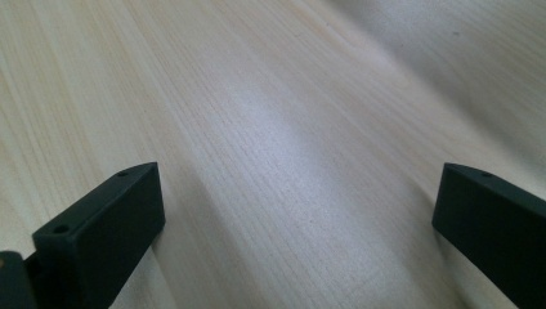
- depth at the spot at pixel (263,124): 143 mm
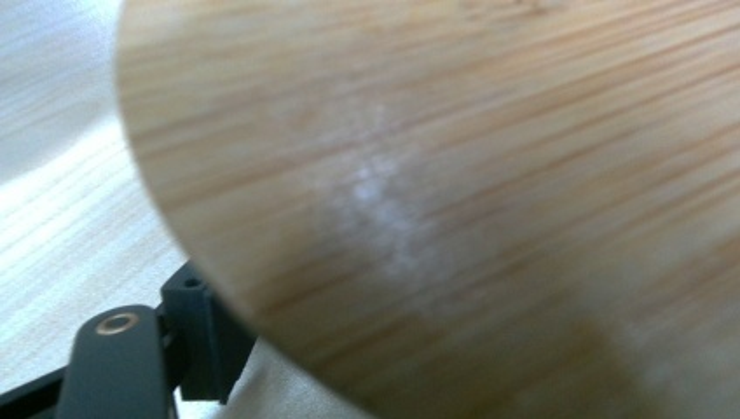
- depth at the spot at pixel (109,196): 155 mm
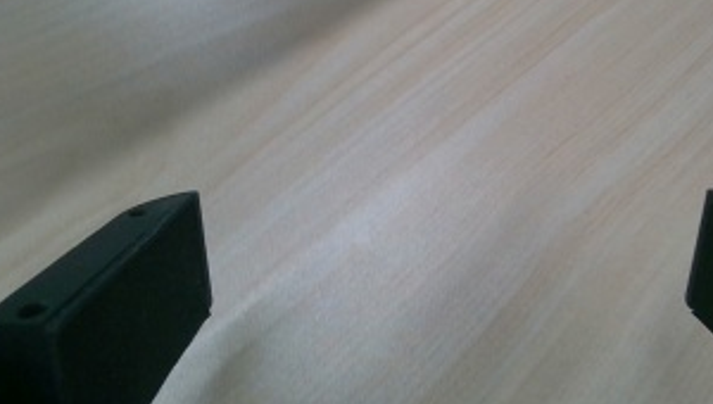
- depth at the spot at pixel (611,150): 175 mm
